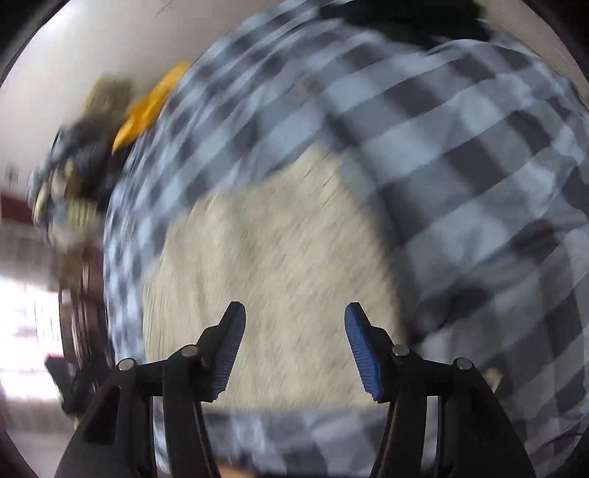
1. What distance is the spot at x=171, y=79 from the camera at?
57.7 centimeters, roughly.
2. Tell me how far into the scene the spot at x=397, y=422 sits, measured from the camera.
Looks like 4.6 centimeters.
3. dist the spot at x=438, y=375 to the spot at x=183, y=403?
Approximately 9.0 centimeters.
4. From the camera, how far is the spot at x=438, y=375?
Its depth is about 6.4 centimeters.
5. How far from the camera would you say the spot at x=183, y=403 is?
5.2 centimeters.
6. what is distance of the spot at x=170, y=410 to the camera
I'd say 4.7 centimeters.
